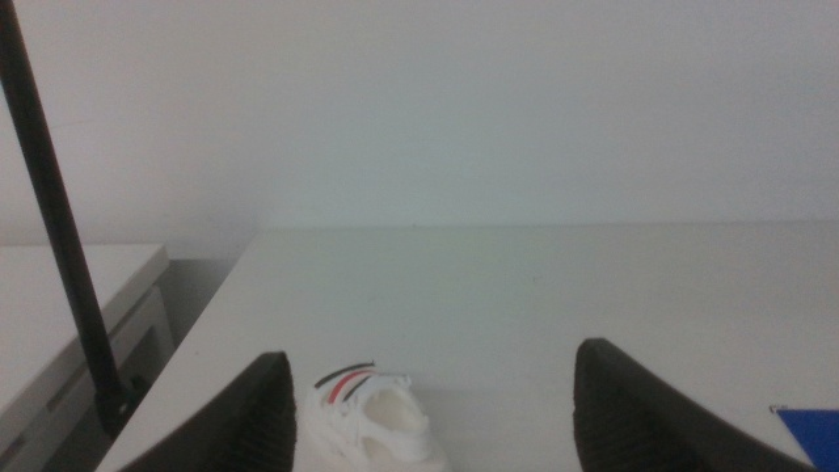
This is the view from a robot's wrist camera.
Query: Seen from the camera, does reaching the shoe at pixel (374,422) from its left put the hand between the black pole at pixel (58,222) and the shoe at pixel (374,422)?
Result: yes
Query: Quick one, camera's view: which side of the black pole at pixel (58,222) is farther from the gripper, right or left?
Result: left
